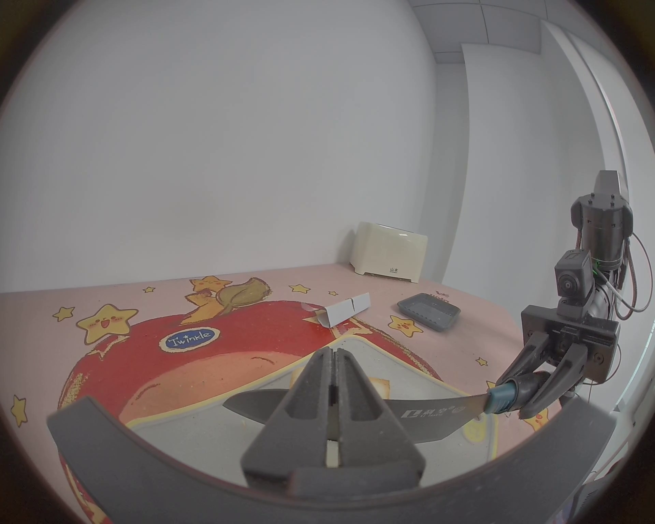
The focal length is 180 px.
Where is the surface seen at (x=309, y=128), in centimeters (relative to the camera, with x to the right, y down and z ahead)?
(-4.8, -30.9, 34.7)

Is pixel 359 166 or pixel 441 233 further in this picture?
pixel 441 233

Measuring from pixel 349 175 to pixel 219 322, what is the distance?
498mm

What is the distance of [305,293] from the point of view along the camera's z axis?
0.993 feet

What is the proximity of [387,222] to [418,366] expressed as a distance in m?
0.713

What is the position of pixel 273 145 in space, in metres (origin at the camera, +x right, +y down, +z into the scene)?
(-0.112, -0.227, 0.299)

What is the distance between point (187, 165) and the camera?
0.201 m

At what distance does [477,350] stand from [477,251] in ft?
2.663

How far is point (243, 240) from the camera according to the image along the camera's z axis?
313mm

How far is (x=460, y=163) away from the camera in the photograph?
2.415 feet

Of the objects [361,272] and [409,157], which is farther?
[409,157]

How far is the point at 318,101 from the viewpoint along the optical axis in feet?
1.107

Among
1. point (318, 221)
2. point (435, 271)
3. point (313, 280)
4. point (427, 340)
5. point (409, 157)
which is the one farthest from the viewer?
point (435, 271)

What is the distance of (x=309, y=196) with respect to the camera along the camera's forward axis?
410 millimetres

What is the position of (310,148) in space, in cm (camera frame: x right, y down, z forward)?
(-4.6, -26.4, 36.9)

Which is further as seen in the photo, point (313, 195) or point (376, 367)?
point (313, 195)

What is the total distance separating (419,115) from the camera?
0.670m

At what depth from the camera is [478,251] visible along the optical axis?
0.767 metres

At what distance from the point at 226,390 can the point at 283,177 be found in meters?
0.360

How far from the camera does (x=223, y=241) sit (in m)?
0.283

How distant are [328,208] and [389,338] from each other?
0.364 metres

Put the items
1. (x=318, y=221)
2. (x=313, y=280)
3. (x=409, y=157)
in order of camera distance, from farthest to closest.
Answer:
(x=409, y=157) > (x=318, y=221) > (x=313, y=280)

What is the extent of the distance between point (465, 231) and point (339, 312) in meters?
0.918
